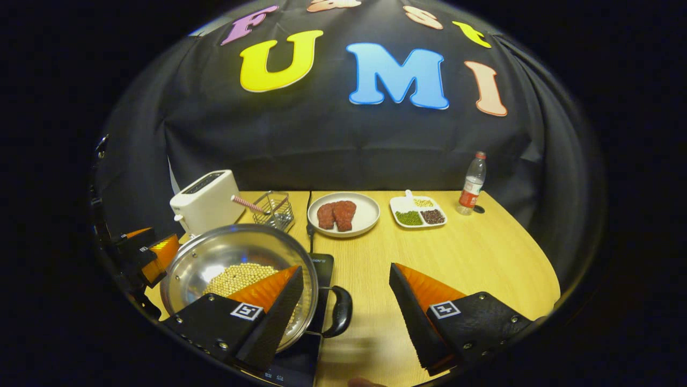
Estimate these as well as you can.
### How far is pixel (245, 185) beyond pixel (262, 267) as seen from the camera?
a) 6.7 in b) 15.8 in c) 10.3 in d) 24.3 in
b

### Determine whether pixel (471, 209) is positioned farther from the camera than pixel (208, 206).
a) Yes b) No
a

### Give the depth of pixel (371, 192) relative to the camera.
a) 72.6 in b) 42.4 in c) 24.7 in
c

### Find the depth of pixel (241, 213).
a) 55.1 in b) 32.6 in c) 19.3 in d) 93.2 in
c

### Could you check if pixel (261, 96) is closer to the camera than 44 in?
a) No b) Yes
b

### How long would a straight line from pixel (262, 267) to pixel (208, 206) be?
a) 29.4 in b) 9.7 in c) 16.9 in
b

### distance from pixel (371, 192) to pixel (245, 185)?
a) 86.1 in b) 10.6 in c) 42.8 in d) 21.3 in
d

